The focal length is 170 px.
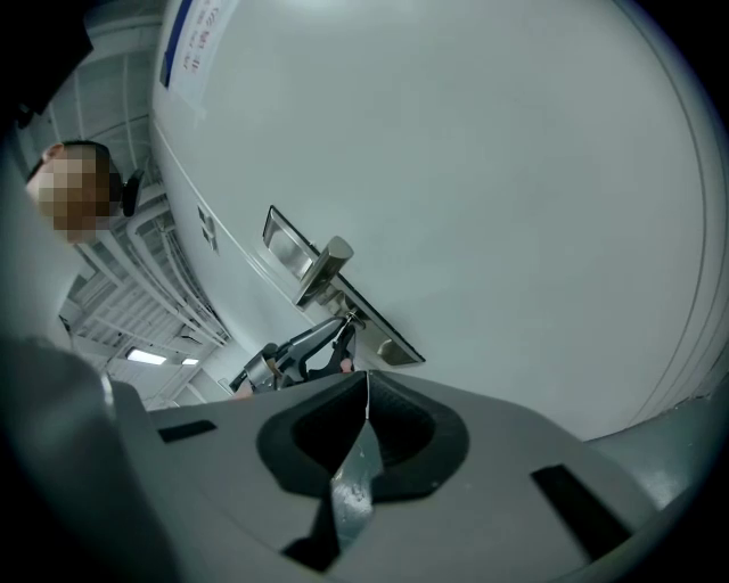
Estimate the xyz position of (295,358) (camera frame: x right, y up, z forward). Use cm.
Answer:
(-9.5, -9.5, 21.4)

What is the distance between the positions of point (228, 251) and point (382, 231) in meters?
0.575

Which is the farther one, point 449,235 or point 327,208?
point 327,208

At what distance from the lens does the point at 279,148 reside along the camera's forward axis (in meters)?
0.157

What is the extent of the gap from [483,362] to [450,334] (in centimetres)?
7.5

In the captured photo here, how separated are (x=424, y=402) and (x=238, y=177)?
36.2 cm

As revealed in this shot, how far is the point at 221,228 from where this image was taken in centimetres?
40.6

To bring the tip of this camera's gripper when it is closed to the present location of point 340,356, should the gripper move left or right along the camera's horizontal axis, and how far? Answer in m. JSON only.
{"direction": "left", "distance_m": 0.030}

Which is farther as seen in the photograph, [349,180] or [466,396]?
[349,180]

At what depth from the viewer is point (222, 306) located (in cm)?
134.4

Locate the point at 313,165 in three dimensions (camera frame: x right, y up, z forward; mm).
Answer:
(-55, 130, 155)

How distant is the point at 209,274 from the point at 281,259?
1.160 metres

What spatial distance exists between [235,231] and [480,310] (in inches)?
19.32

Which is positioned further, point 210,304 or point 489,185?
point 210,304

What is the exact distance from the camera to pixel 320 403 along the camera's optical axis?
0.216ft

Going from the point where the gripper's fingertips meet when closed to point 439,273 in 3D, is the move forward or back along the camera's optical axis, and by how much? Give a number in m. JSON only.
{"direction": "forward", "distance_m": 0.061}

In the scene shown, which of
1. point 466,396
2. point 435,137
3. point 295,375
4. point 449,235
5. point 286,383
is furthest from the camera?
point 295,375

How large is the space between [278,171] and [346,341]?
24.7 centimetres

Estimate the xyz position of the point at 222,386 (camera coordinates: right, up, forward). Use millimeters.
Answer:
(-3201, -2205, 2881)

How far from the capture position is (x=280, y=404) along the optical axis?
0.199ft

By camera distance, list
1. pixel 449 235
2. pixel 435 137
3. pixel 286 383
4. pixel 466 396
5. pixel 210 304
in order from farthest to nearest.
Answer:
1. pixel 210 304
2. pixel 286 383
3. pixel 449 235
4. pixel 435 137
5. pixel 466 396

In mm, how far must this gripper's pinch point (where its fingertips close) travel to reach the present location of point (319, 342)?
130

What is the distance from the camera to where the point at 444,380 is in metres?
0.278

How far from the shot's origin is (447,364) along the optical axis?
0.246 meters

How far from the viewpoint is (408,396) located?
7.1 cm

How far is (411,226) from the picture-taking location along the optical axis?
152 mm

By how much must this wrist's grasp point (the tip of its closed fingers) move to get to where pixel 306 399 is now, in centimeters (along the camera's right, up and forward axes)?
(-1.9, 0.3, -3.9)
